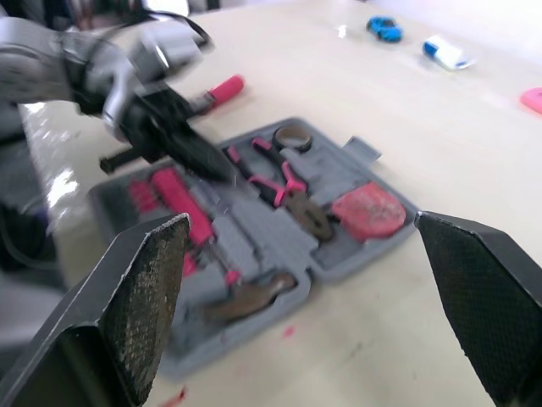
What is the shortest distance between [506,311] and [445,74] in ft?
1.99

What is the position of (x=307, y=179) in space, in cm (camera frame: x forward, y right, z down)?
(32.6, 3.5, -2.4)

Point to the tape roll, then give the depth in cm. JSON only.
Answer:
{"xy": [291, 134], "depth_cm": 38.5}

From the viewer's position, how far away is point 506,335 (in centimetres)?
6.4

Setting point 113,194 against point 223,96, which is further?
point 223,96

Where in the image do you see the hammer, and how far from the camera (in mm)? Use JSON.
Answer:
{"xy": [250, 297], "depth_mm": 236}

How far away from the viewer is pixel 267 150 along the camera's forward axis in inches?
14.02

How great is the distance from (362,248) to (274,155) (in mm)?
135

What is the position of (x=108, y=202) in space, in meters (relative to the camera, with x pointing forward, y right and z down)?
(0.300, -0.148, -0.002)

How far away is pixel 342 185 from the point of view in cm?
33.1

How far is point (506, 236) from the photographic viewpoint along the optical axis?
7.2cm

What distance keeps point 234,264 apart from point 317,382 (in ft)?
0.33

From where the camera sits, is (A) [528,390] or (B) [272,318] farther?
(B) [272,318]

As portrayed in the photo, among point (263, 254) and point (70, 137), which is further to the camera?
point (70, 137)

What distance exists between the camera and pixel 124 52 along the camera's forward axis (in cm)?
27.6

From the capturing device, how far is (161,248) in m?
0.08

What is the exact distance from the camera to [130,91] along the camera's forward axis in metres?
0.27

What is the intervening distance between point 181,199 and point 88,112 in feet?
0.41

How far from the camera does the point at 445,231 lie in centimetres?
8.7
